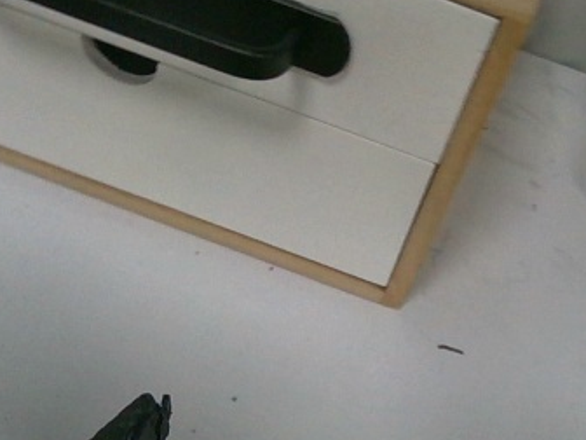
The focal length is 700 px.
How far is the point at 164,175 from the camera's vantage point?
1.317 ft

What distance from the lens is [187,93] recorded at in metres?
0.35

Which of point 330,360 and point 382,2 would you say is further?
point 330,360

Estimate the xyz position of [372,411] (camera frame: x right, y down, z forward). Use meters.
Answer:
(0.043, 0.103, 0.371)

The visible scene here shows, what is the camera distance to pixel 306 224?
388 mm

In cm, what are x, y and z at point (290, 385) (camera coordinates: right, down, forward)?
(-0.1, 8.9, 37.4)

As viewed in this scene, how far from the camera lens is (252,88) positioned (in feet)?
1.09

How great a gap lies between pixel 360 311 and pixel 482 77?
0.17m

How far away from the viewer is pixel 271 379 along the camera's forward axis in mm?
374

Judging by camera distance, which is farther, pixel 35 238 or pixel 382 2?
pixel 35 238

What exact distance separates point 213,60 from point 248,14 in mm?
25

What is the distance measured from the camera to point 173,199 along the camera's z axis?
414mm

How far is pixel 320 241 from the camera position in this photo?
1.297ft

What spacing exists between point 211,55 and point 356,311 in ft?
0.63

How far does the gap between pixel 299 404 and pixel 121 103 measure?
18.2 centimetres

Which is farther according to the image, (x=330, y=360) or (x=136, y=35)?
(x=330, y=360)

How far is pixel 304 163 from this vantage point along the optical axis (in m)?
0.35
